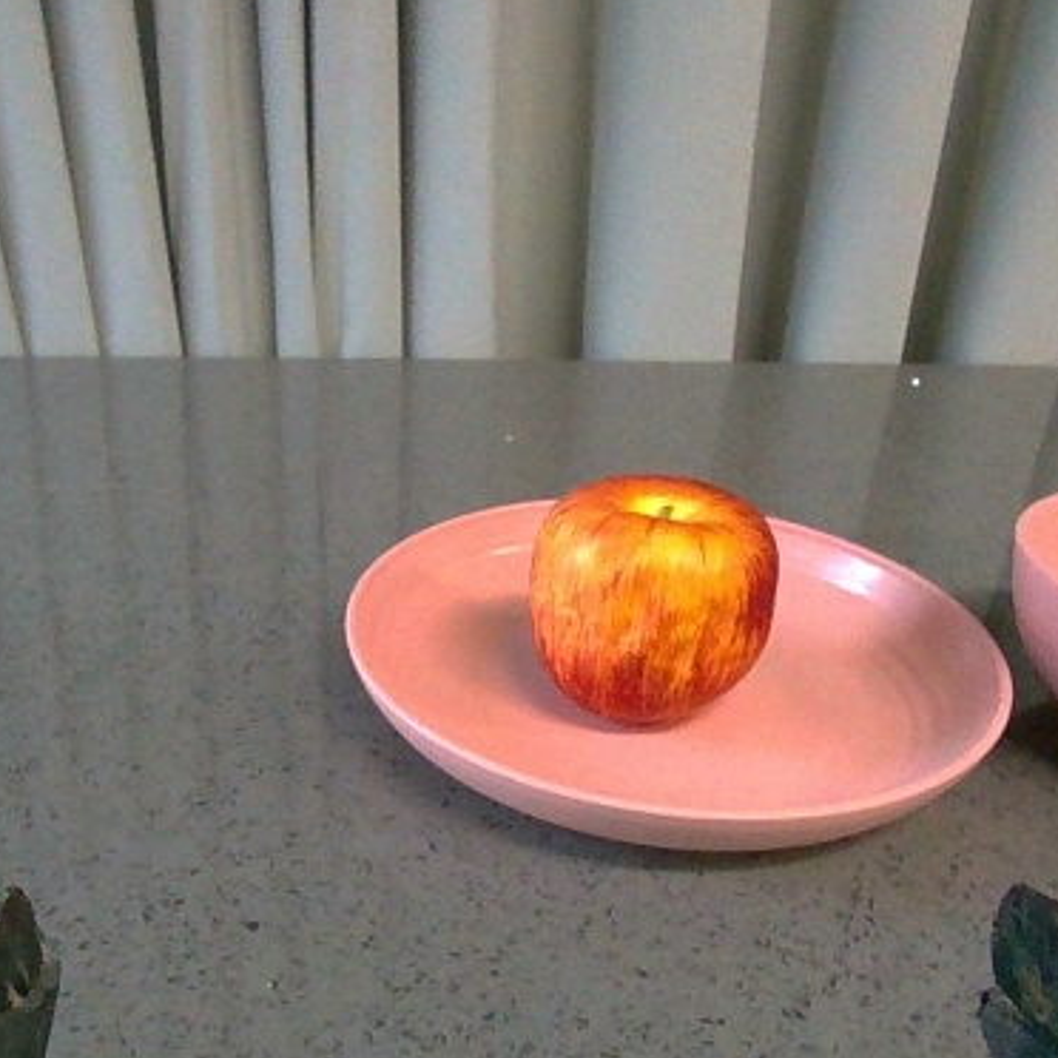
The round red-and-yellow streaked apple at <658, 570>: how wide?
0.066 m
